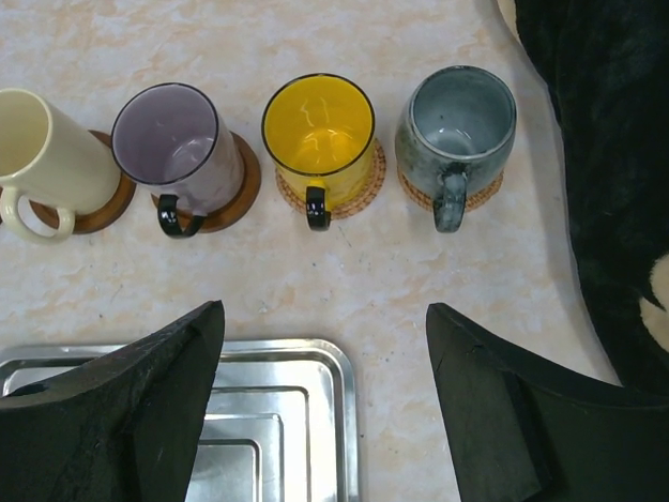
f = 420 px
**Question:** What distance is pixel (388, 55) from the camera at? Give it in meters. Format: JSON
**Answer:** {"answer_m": 0.438}

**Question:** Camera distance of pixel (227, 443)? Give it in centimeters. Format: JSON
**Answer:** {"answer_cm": 36.0}

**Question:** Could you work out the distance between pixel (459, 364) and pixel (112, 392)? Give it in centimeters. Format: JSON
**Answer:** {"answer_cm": 8.3}

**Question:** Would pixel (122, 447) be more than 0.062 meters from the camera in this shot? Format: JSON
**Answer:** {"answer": true}

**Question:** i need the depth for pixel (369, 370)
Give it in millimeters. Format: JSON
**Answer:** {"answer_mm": 366}

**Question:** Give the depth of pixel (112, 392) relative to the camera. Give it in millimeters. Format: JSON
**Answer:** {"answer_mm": 77}

